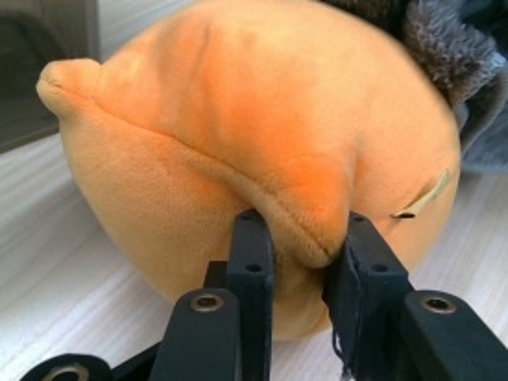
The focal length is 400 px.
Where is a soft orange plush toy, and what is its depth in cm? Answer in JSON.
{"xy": [263, 108], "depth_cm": 11.6}
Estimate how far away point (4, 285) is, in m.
0.16
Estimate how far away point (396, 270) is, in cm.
7.8
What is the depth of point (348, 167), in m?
0.10
